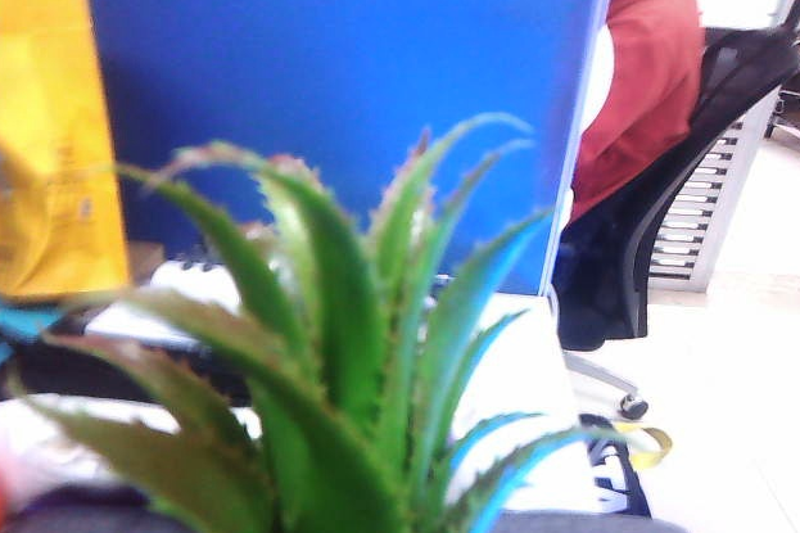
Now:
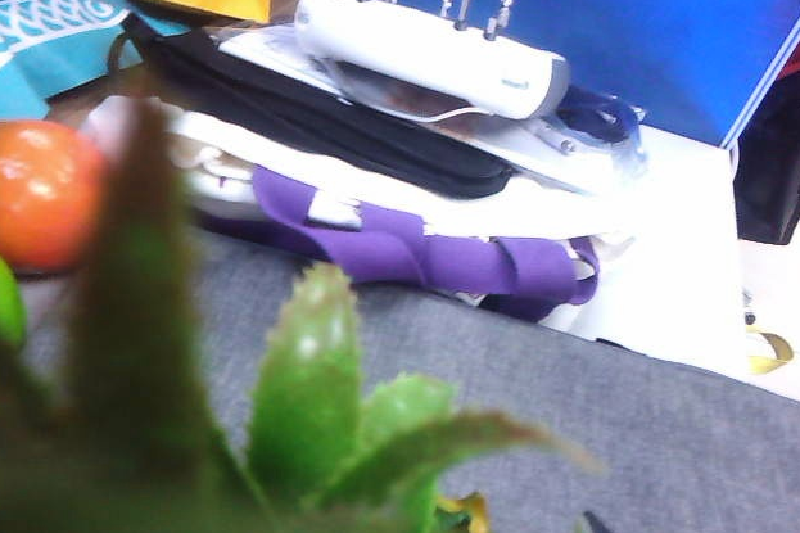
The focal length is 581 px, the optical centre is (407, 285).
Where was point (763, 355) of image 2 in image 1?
[649, 449]
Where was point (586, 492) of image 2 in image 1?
out of view
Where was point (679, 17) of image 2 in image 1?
[474, 209]
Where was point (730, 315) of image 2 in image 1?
[571, 448]
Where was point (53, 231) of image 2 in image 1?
out of view
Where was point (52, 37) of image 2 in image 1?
out of view
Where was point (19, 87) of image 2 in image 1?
out of view
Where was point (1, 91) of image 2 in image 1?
out of view
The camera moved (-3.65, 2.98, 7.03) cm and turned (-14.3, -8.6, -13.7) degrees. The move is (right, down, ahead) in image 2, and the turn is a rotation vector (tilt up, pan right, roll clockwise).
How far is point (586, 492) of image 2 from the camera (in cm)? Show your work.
Match in image 1: out of view, so can't triangulate
Depth by eye ≈ 26.2 cm
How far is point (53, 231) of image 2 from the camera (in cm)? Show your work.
Match in image 1: out of view, so can't triangulate
Depth by eye ≈ 28.3 cm
